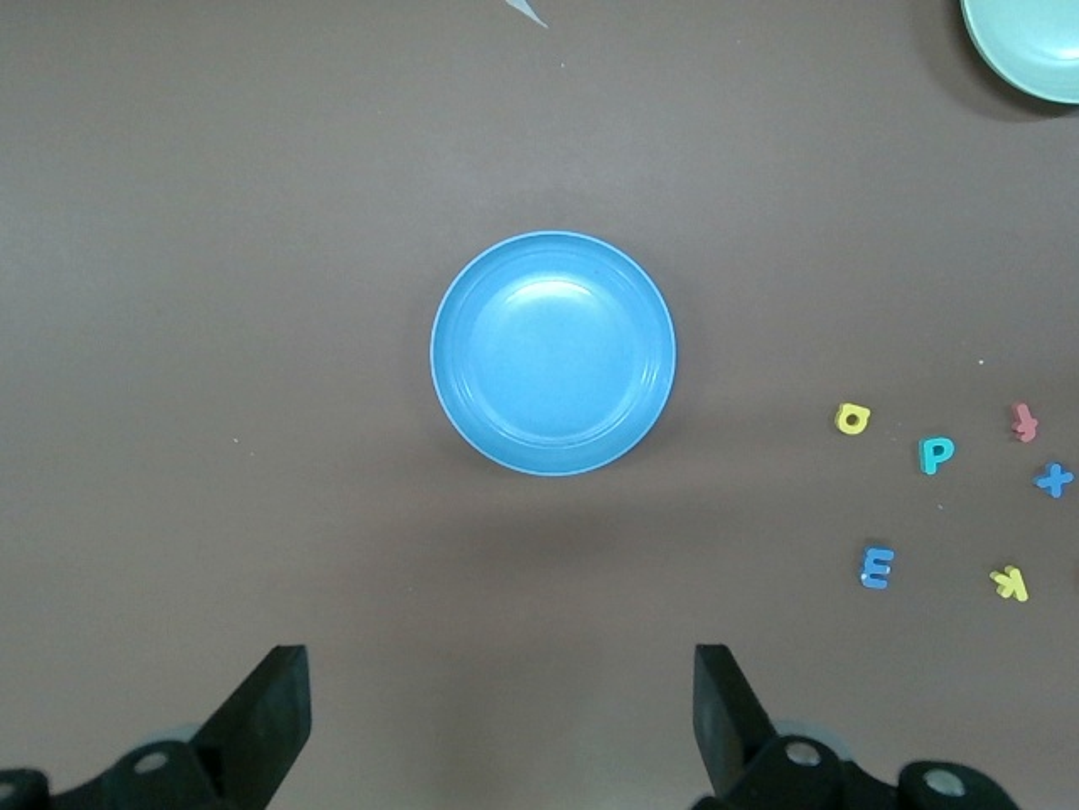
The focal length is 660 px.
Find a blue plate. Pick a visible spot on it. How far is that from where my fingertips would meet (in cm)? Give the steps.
Where the fingertips would meet: pixel (503, 659), depth ≈ 16.4 cm
Blue plate: pixel (552, 336), depth ≈ 54.3 cm
Ahead = object depth - fingertip depth = 54.3 - 16.4 = 37.9 cm
Right of the fingertips ≈ 1.6 cm
Down from the fingertips ≈ -12.5 cm
Total distance = sqrt(ahead^2 + right^2 + down^2) = sqrt(37.9^2 + 1.6^2 + (-12.5)^2) = 39.9 cm
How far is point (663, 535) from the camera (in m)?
0.577
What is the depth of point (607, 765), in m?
0.619
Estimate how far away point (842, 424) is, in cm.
55.3
